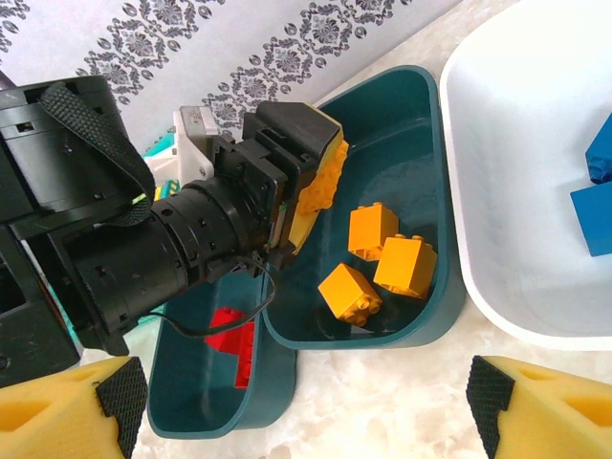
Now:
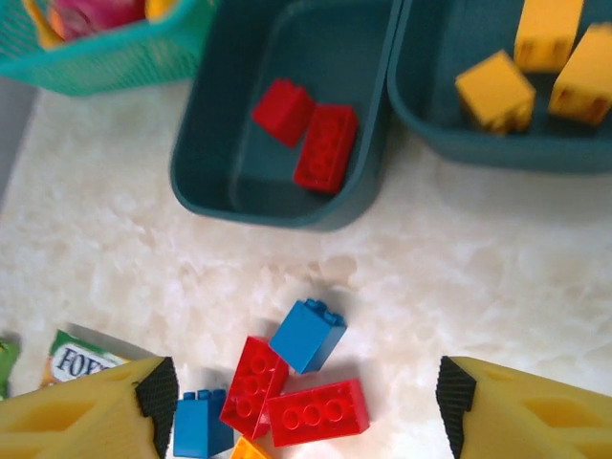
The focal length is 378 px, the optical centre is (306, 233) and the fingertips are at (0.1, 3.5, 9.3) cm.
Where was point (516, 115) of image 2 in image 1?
[358, 308]
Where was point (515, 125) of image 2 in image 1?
[369, 312]
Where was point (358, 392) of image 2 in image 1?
out of view
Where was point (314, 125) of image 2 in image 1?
[243, 337]
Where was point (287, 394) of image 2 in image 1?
out of view
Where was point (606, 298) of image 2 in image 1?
[462, 450]
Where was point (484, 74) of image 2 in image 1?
[332, 281]
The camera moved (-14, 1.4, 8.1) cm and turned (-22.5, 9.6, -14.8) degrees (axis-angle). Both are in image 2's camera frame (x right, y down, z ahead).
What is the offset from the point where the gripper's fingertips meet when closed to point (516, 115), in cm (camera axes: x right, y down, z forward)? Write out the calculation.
Match in image 1: (358, 308)
Lens distortion: small
Corrected for the turn = (358, 308) rotated by (22.5, -9.6, 14.8) degrees = (293, 161)
Parallax in x = 293 − 516 = -223 px
Pixels from centre = 293 − 306 = -13 px
Depth = (focal length × move right − pixels from centre × move ahead) ÷ parallax = (378 × (-14) − (-13) × 8.1) ÷ (-223) = (-5292 − (-105.3)) ÷ (-223) = -5186.7 ÷ (-223) = 23.3 cm
Right of the camera ≈ 13.2 cm
Down from the camera ≈ -7.4 cm
Offset = (right, down, depth) − fingertips = (13.2, -7.4, 23.3) − (0.1, 3.5, 9.3) = (13.1, -10.9, 14.0) cm
Is that point where the fingertips would close? no
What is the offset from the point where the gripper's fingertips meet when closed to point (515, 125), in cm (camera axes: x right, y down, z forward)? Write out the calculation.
Match in image 1: (369, 312)
Lens distortion: small
Corrected for the turn = (369, 312) rotated by (22.5, -9.6, 14.8) degrees = (302, 168)
Parallax in x = 302 − 515 = -213 px
Pixels from centre = 302 − 306 = -4 px
Depth = (focal length × move right − pixels from centre × move ahead) ÷ parallax = (378 × (-14) − (-4) × 8.1) ÷ (-213) = (-5292 − (-32.4)) ÷ (-213) = -5259.6 ÷ (-213) = 24.7 cm
Right of the camera ≈ 13.9 cm
Down from the camera ≈ -7.1 cm
Offset = (right, down, depth) − fingertips = (13.9, -7.1, 24.7) − (0.1, 3.5, 9.3) = (13.8, -10.6, 15.4) cm
Is that point where the fingertips would close? no
